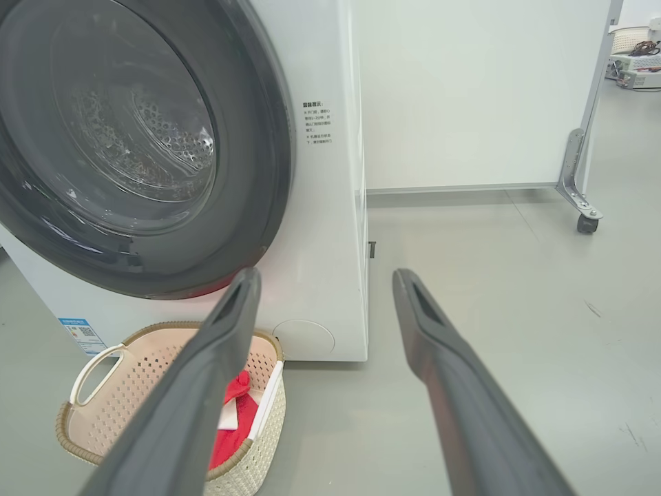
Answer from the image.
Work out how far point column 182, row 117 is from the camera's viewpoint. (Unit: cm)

About 39.5 cm

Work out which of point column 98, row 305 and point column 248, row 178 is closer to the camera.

Point column 248, row 178

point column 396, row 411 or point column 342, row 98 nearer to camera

Point column 342, row 98

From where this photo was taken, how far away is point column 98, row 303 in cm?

About 54.6 cm

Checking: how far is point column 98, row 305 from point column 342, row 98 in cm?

About 52.0 cm

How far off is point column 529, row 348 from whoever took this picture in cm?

About 61.2 cm

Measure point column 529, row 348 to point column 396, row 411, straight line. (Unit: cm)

About 27.1 cm

